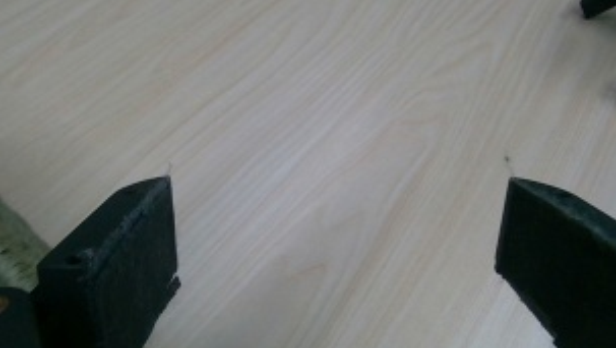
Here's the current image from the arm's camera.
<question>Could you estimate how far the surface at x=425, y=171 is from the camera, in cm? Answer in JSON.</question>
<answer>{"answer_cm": 29.2}</answer>
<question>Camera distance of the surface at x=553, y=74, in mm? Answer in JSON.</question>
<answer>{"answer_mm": 351}</answer>
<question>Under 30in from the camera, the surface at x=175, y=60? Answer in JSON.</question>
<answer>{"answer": true}</answer>
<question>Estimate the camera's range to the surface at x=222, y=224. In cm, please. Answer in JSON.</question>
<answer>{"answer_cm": 26.2}</answer>
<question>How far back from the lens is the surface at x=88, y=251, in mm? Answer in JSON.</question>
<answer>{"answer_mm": 67}</answer>
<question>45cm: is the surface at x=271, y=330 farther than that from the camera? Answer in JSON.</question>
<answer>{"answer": false}</answer>
